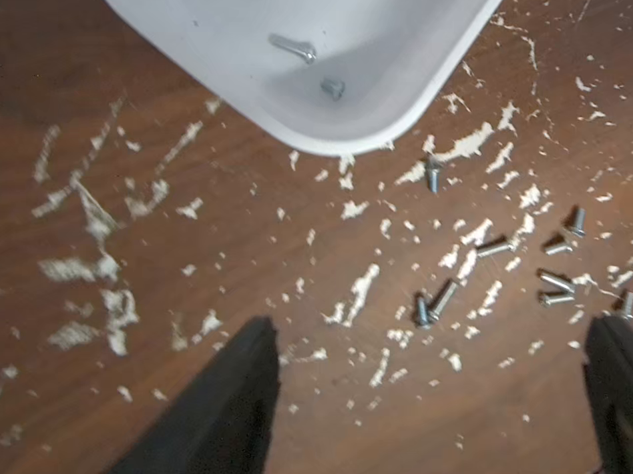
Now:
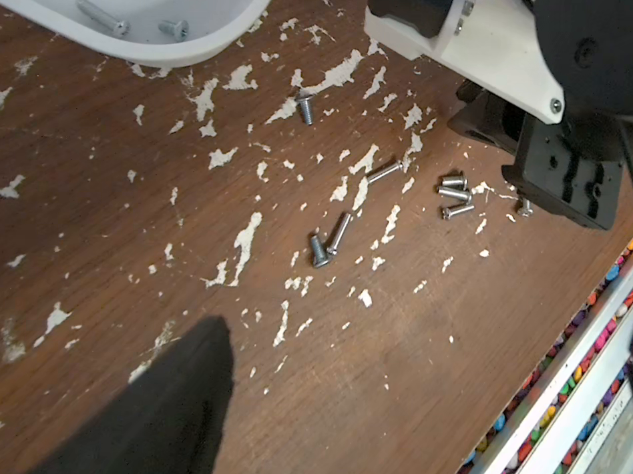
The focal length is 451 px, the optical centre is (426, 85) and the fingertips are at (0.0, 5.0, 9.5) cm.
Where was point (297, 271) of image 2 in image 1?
[400, 324]
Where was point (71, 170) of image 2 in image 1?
[235, 201]
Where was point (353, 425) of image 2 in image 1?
[425, 471]
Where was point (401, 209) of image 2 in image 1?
[503, 285]
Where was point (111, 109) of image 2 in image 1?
[273, 152]
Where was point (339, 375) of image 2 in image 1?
[422, 424]
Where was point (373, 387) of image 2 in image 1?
[448, 443]
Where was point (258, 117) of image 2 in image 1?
[389, 176]
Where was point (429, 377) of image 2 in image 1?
[499, 447]
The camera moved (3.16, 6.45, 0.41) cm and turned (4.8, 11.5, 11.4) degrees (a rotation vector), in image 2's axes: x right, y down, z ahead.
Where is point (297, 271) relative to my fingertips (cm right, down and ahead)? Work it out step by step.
Same point in image 1: (400, 324)
Lens distortion: small
Without the rotation = (400, 324) rotated by (-4.8, -11.5, -11.4) degrees = (360, 390)
Shift in y = 390 − 271 = 119 px
Pixels from centre = 390 − 85 = 305 px
Depth = (focal length × move down − pixels from centre × move ahead) ÷ shift = (451 × 6.45 − 305 × 0.41) ÷ 119 = (2908.95 − 125.05) ÷ 119 = 2783.9 ÷ 119 = 23.4 cm
Right of the camera ≈ -6.7 cm
Down from the camera ≈ 9.1 cm
Offset = (right, down, depth) − fingertips = (-6.7, 9.1, 23.4) − (0.0, 5.0, 9.5) = (-6.7, 4.1, 13.9) cm
Would closing now pinch that exact spot? no
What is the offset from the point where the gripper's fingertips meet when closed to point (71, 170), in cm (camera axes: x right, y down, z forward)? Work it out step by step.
Same point in image 1: (235, 201)
Lens distortion: small
Without the rotation = (235, 201) rotated by (-4.8, -11.5, -11.4) degrees = (145, 309)
Shift in y = 309 − 170 = 139 px
Pixels from centre = 309 − 85 = 224 px
Depth = (focal length × move down − pixels from centre × move ahead) ÷ shift = (451 × 6.45 − 224 × 0.41) ÷ 139 = (2908.95 − 91.84) ÷ 139 = 2817.11 ÷ 139 = 20.3 cm
Right of the camera ≈ -16.1 cm
Down from the camera ≈ 3.6 cm
Offset = (right, down, depth) − fingertips = (-16.1, 3.6, 20.3) − (0.0, 5.0, 9.5) = (-16.1, -1.4, 10.8) cm
Would closing now pinch that exact spot? no
